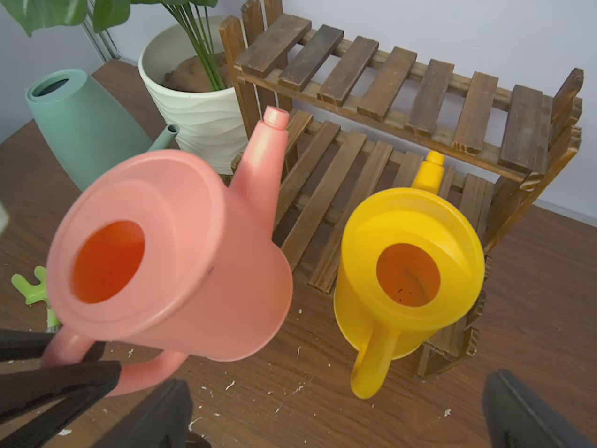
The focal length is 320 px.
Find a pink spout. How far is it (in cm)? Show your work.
Position in the image: (256, 178)
Opposite edges: (238, 166), (281, 173)
Size in pixels = sqrt((281 - 238)^2 + (173 - 166)^2) = 44 px
Actual size: about 2.8 cm
Distance = focal length * actual size / size in pixels = 320 * 2.8 / 44 = 20.4 cm
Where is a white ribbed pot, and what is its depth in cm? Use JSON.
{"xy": [206, 118], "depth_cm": 47.1}
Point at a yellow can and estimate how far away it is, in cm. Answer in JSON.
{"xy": [407, 252], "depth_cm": 21.9}
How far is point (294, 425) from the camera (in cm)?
38.9
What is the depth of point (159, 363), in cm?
21.3
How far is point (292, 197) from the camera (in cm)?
37.1
